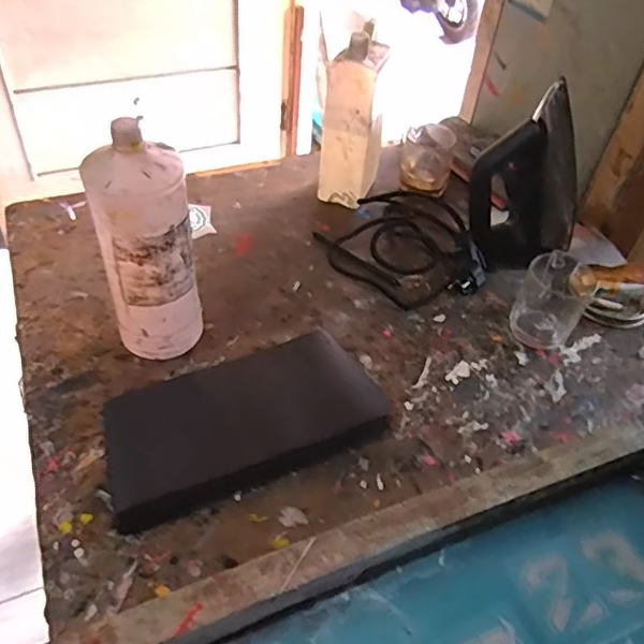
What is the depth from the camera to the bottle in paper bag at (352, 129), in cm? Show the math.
Edge pixels: (355, 32), (351, 208)
Real size parallel to the image plane ≈ 22.0 cm
Apparent size = √((355 - 351)² + (208 - 32)²) = 176 px
Focal length ≈ 600 px
Depth = focal length · real size / apparent size = 600 · 22.0 / 176 = 75.0 cm
